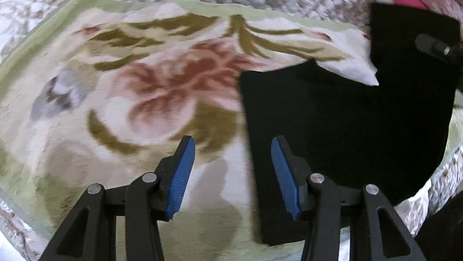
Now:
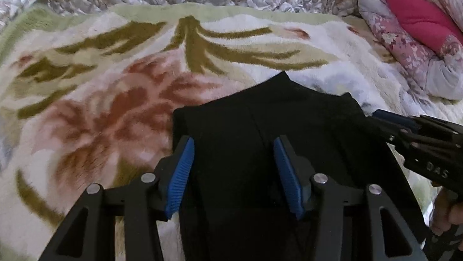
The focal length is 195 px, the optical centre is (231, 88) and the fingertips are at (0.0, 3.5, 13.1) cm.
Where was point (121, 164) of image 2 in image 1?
[199, 106]
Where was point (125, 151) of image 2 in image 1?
[202, 97]
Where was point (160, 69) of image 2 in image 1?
[222, 48]
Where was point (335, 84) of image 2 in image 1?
[350, 75]
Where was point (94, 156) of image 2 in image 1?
[171, 103]
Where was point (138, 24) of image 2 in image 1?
[195, 16]
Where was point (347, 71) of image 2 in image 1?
[360, 67]
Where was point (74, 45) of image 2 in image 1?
[144, 23]
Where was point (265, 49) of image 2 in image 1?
[298, 45]
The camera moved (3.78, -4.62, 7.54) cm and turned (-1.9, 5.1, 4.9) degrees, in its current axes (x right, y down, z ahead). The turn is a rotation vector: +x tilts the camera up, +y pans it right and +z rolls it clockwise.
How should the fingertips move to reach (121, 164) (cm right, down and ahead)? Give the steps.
In image 1: (199, 106)
Lens distortion: too large to triangulate
Depth by eye ≈ 13.5 cm
Right of the camera ≈ -9.2 cm
Down from the camera ≈ 6.3 cm
From the fingertips = (right, down, depth) − fingertips = (-9.2, 6.3, 13.5) − (0.0, 3.5, 13.1) = (-9.2, 2.8, 0.4) cm
Would closing now pinch that exact spot? no
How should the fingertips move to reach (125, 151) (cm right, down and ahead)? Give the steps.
In image 1: (202, 97)
Lens distortion: too large to triangulate
Depth by eye ≈ 14.3 cm
Right of the camera ≈ -9.2 cm
Down from the camera ≈ 5.4 cm
From the fingertips = (right, down, depth) − fingertips = (-9.2, 5.4, 14.3) − (0.0, 3.5, 13.1) = (-9.2, 1.9, 1.2) cm
Would closing now pinch that exact spot? no
